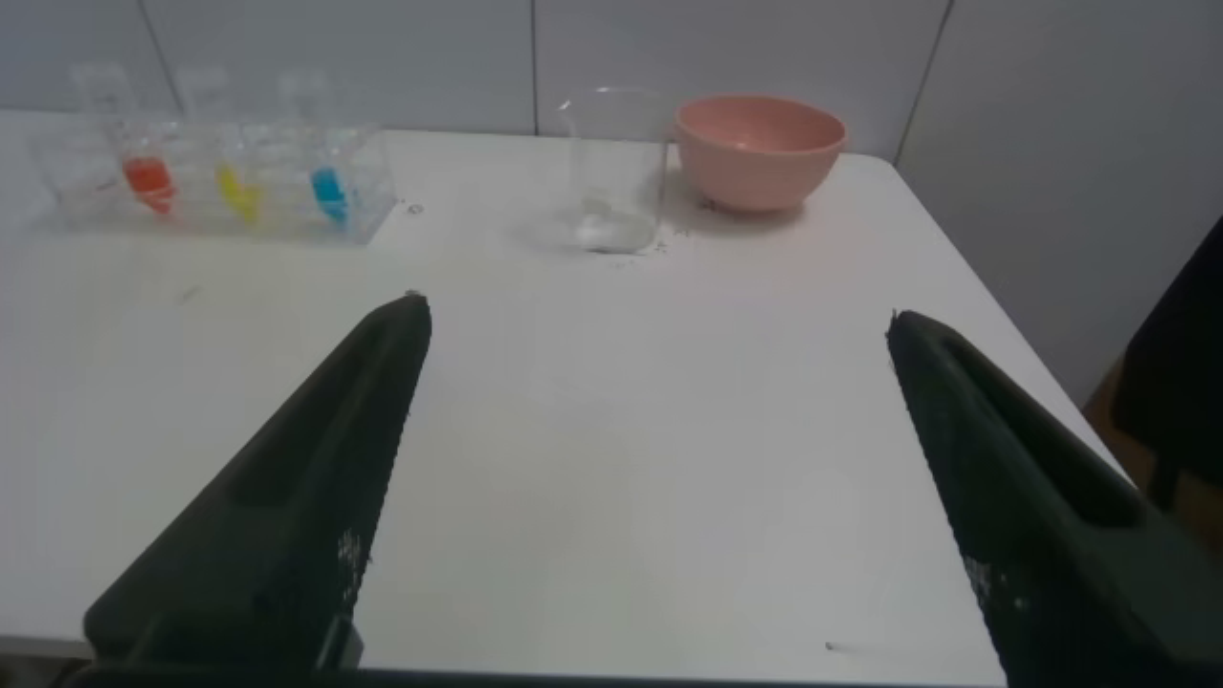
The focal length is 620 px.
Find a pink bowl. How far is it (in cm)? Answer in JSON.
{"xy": [774, 127], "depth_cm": 59.1}
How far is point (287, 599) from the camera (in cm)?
6.9
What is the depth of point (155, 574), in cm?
6.5
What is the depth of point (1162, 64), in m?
0.61
